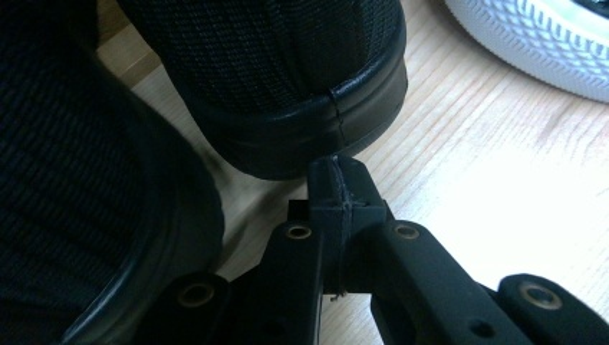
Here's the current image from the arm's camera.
Operator: Estimate depth: the point at (431, 53). Give it in inches. Leave out the unit.
Robot: 5.8
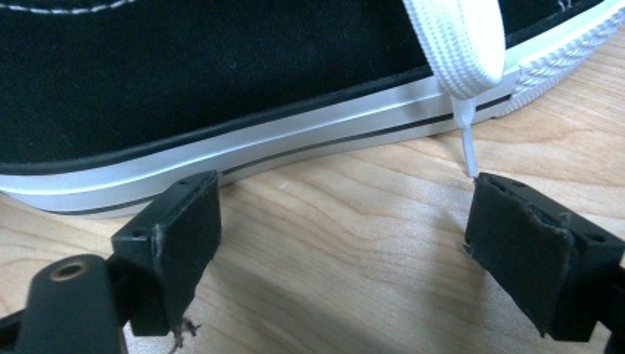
Operator: Estimate depth: the point at (610, 108). Give it in inches. Leave out the unit.
Robot: 5.0
